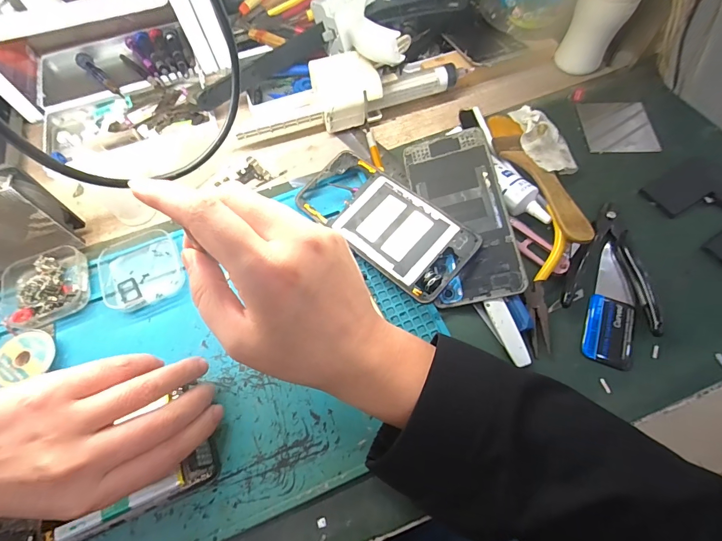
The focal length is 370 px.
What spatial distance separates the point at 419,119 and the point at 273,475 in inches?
14.28

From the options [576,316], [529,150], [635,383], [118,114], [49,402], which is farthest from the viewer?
[118,114]

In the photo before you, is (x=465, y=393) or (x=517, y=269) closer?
(x=465, y=393)

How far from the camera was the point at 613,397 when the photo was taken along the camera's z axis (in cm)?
26.5

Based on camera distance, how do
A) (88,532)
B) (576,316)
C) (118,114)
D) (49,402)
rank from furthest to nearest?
(118,114)
(576,316)
(88,532)
(49,402)

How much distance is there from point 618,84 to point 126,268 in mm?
532

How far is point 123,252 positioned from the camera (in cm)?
33.0

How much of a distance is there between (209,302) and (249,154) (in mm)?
240

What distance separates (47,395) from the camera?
7.65 inches

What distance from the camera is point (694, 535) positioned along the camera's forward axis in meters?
0.187

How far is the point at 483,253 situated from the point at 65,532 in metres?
0.351

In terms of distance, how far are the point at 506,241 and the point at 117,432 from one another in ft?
0.962

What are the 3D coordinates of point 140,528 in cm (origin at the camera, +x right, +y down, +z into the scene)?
(-14.6, 17.1, 24.3)

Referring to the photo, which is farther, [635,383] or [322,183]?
[322,183]

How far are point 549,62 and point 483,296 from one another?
0.318 metres

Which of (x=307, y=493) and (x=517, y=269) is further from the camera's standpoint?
(x=517, y=269)

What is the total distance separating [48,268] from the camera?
0.317m

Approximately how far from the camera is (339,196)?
0.355m

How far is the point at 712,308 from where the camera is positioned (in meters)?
0.288

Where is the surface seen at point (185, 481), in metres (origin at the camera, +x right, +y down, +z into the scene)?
(-0.119, 0.143, 0.249)

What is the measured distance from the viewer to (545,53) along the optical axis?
0.424 m

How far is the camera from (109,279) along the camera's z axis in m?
0.319

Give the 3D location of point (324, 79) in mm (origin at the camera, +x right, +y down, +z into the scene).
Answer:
(-37, -191, 367)
